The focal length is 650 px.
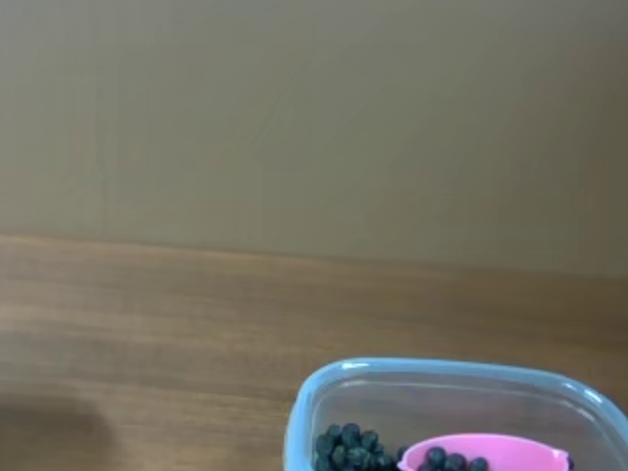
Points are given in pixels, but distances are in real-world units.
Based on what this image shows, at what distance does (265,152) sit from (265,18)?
0.116m

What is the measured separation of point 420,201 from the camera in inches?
24.21

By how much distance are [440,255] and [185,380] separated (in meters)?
0.301

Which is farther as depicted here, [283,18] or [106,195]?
[106,195]

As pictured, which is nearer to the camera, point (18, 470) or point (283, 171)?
point (18, 470)

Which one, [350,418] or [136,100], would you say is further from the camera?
[136,100]

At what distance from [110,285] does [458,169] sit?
0.330 metres

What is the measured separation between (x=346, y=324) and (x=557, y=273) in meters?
0.246

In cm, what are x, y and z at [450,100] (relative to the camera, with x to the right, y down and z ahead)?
(12.0, -11.9, 57.8)

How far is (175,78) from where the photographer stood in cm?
58.1

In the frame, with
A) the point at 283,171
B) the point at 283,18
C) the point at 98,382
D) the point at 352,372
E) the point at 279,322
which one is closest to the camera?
the point at 352,372

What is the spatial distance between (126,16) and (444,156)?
306 mm

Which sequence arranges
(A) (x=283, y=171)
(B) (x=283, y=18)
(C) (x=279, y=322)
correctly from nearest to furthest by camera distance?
(C) (x=279, y=322) → (B) (x=283, y=18) → (A) (x=283, y=171)

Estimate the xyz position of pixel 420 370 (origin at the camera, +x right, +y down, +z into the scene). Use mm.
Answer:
(55, 71, 334)

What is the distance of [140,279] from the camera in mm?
571

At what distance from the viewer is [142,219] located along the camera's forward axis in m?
0.633

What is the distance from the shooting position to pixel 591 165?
59.4 cm

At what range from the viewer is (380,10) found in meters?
0.553

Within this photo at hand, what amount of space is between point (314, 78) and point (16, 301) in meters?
0.315

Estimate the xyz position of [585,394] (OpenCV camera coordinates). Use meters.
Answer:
(0.137, 0.080, 0.321)

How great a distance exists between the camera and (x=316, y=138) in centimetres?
59.6

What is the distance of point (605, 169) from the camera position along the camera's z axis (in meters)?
0.595

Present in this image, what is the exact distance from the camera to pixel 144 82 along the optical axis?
22.99 inches
